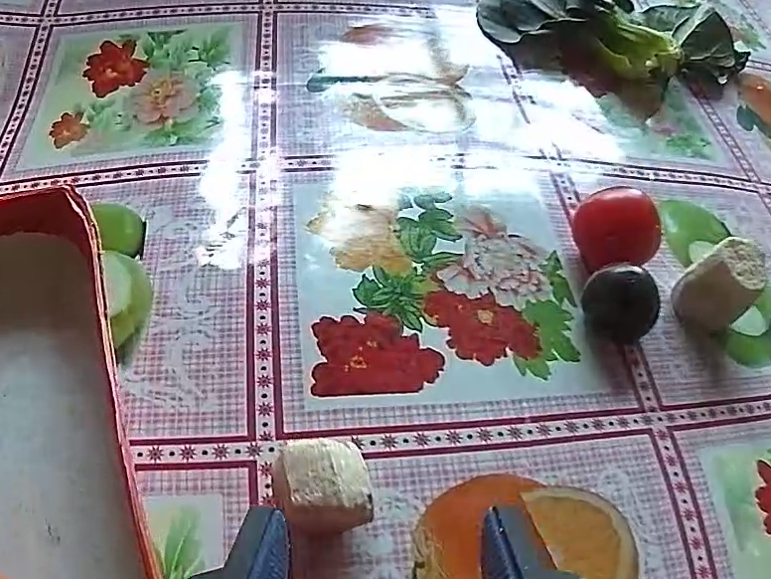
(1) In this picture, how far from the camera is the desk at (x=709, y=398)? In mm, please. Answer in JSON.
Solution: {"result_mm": 194}
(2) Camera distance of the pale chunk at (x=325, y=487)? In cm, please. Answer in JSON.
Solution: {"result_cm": 14.1}
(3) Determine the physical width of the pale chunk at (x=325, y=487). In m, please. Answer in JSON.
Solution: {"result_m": 0.024}
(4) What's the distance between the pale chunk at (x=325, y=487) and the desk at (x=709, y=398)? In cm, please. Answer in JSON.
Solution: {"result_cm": 14.0}
